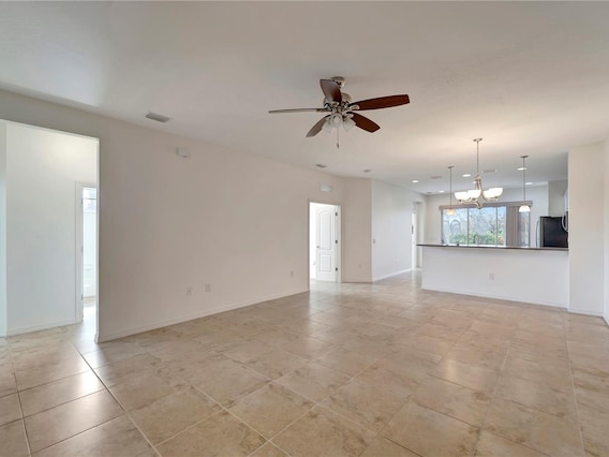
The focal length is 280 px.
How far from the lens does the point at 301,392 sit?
243 centimetres

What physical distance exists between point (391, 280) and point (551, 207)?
16.3 feet

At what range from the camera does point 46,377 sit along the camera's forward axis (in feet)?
8.92

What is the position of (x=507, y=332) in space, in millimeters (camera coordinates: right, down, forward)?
(2772, 1411, 3825)

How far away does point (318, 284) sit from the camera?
7.24m

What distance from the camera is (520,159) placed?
540cm

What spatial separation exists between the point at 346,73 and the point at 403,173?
481 cm

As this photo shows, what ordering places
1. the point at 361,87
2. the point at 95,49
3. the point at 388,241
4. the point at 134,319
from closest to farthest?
the point at 95,49, the point at 361,87, the point at 134,319, the point at 388,241

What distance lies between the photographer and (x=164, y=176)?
4139 millimetres

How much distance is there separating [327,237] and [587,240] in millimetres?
5066

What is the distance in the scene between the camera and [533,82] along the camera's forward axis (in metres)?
2.60

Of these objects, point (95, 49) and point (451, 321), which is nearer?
point (95, 49)

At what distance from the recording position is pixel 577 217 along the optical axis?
4613mm

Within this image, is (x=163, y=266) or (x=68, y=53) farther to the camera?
(x=163, y=266)

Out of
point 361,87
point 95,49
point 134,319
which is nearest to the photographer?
point 95,49

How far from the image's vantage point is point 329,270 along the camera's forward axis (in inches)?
302

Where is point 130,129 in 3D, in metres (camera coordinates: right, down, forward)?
(-2.34, -1.33, 3.82)

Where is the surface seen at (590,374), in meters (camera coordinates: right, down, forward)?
(2.74, 1.40, 2.69)

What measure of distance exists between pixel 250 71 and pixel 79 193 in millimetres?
3604

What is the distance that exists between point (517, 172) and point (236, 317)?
701 cm

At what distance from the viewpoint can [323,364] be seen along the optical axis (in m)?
2.92

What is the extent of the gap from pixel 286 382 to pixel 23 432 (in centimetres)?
189

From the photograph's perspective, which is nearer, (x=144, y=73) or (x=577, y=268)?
(x=144, y=73)
